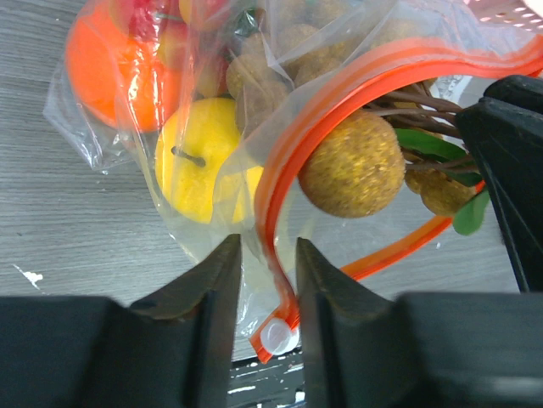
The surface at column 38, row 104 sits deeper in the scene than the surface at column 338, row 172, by 10 centimetres.
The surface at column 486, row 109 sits 10 centimetres from the camera.
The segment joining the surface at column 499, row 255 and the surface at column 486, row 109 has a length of 48 centimetres.
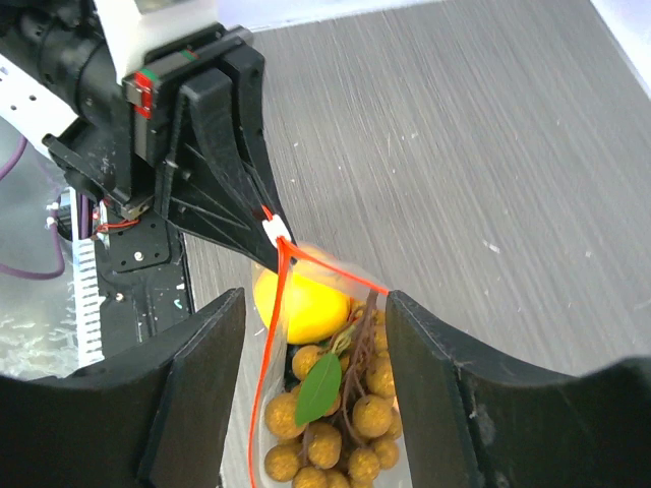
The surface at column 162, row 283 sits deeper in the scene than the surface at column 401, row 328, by 36 centimetres.
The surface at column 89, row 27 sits 19 centimetres from the camera.
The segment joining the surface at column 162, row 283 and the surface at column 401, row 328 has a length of 42 centimetres.
